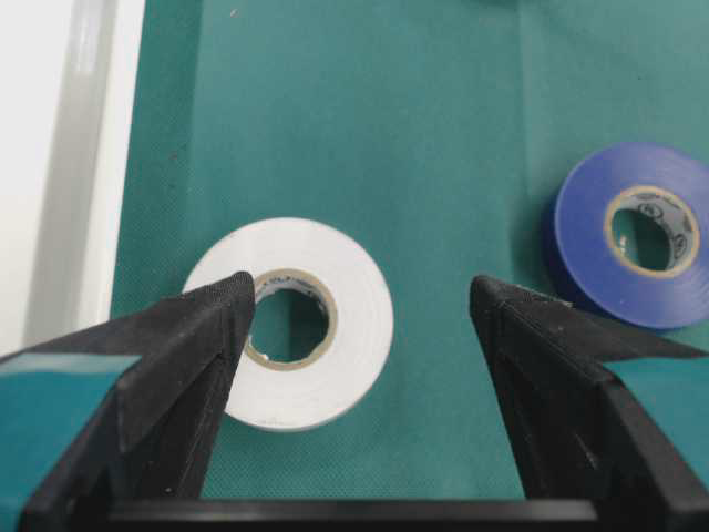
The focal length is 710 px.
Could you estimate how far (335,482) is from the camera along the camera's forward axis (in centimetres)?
24.8

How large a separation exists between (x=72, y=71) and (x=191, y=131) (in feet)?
0.18

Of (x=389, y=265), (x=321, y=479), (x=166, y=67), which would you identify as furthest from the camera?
(x=166, y=67)

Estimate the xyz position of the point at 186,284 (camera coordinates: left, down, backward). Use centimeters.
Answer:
(5.4, 0.8, -24.7)

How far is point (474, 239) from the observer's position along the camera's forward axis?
0.28 metres

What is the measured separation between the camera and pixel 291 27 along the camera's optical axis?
30.7 cm

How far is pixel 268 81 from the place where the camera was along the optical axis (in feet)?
0.98

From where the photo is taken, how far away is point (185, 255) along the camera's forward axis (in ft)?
0.89

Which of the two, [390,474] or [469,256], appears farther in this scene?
[469,256]

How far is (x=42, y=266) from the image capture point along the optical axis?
0.874 ft

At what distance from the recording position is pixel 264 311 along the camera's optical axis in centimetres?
26.5

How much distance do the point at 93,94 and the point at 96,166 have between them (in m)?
0.07

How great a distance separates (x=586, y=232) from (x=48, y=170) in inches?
8.25

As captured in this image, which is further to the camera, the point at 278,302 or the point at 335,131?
the point at 335,131

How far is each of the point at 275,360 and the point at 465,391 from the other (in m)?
0.07

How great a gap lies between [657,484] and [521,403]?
5.4 cm

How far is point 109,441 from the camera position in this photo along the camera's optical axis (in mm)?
94

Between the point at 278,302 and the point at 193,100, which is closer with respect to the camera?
the point at 278,302

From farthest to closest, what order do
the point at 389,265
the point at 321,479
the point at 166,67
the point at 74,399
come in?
the point at 166,67, the point at 389,265, the point at 321,479, the point at 74,399

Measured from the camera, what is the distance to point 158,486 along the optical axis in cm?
12.5

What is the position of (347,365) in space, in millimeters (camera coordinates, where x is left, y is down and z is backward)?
(-2, 36, -241)

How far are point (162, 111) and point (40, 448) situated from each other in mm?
219

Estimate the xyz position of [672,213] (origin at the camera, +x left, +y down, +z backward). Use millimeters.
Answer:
(-128, -18, -271)
